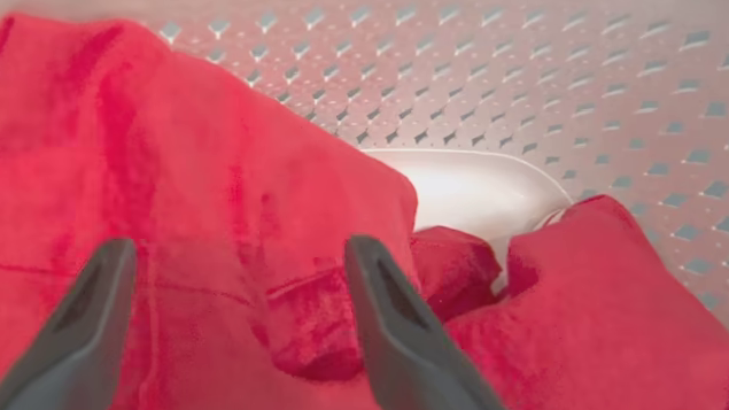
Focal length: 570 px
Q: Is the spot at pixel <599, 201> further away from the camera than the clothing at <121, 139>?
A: yes
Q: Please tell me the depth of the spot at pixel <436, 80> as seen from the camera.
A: It's about 18.0cm away.
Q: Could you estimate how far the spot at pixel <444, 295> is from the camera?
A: Looks like 20.1cm.
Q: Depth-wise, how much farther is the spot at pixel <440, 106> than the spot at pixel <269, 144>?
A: Roughly 5.4cm farther from the camera.
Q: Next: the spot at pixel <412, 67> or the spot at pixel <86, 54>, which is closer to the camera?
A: The spot at pixel <86, 54> is closer to the camera.
